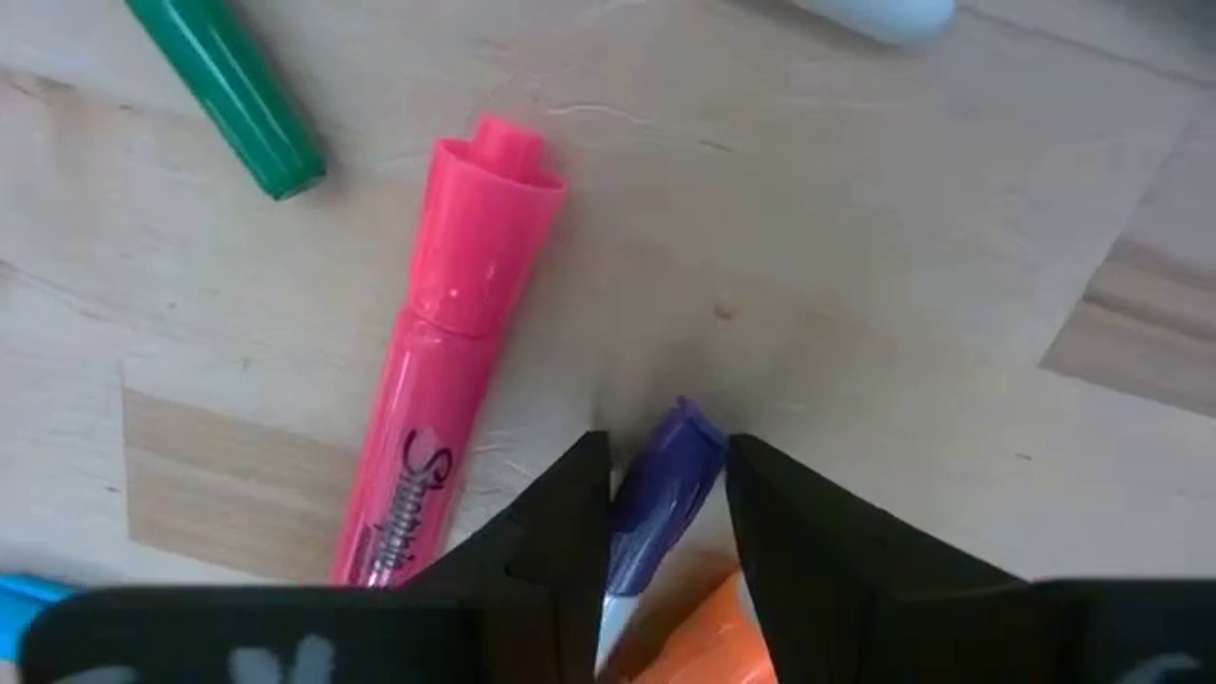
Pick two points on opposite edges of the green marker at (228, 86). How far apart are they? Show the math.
True size: about 1.1 cm
Endpoints: (202, 106), (266, 58)
Apparent size = sqrt((266 - 202)^2 + (106 - 58)^2) = 80 px
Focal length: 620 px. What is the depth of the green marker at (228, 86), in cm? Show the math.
Depth = focal length * true size / apparent size = 620 * 1.1 / 80 = 8.5 cm
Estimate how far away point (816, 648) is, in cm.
7.1
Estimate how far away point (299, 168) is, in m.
0.087
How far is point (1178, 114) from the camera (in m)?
0.080
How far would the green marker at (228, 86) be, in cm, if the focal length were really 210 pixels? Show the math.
Depth = focal length * true size / apparent size = 210 * 1.1 / 80 = 2.9 cm
